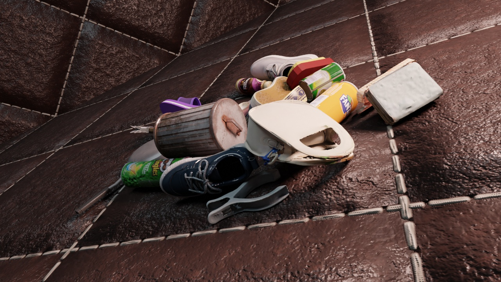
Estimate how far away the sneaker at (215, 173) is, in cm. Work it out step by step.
Opposite edges: (160, 186), (257, 161)
Actual span parallel to the image plane ≈ 21.0 cm
Span in the image = √((257 - 160)² + (186 - 161)²) = 100 px
Focal length ≈ 360 px
Distance from the camera = focal length × actual span / span in the image = 360 × 21.0 / 100 = 75.6 cm
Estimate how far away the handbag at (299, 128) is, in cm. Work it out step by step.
Opposite edges: (245, 139), (354, 144)
Actual span parallel to the image plane ≈ 21.7 cm
Span in the image = √((354 - 245)² + (144 - 139)²) = 109 px
Distance from the camera = focal length × actual span / span in the image = 360 × 21.7 / 109 = 71.7 cm
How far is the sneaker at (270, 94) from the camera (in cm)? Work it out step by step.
Opposite edges: (249, 105), (291, 89)
Actual span parallel to the image plane ≈ 13.2 cm
Span in the image = √((291 - 249)² + (105 - 89)²) = 45 px
Distance from the camera = focal length × actual span / span in the image = 360 × 13.2 / 45 = 105.6 cm
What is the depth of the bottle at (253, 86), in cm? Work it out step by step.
Opposite edges: (235, 82), (270, 85)
Actual span parallel to the image plane ≈ 12.0 cm
Span in the image = √((270 - 235)² + (85 - 82)²) = 35 px
Distance from the camera = focal length × actual span / span in the image = 360 × 12.0 / 35 = 123.4 cm
